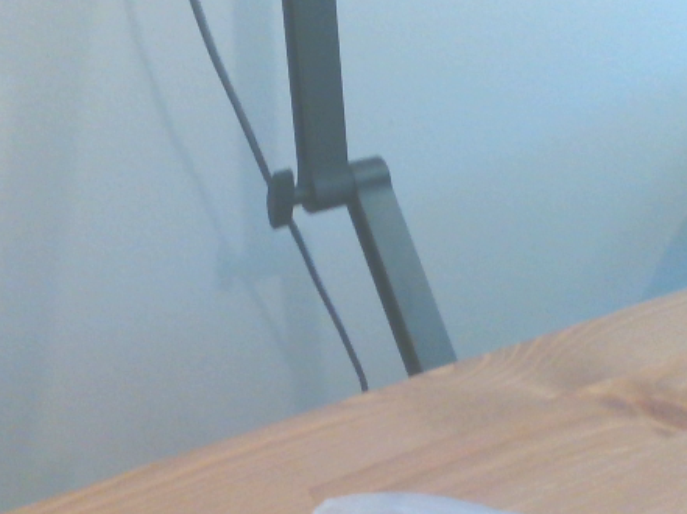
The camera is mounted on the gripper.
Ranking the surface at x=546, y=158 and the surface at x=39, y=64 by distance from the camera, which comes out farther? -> surface at x=546, y=158
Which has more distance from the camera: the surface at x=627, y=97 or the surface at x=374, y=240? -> surface at x=627, y=97
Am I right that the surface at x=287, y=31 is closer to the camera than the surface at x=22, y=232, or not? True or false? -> True.
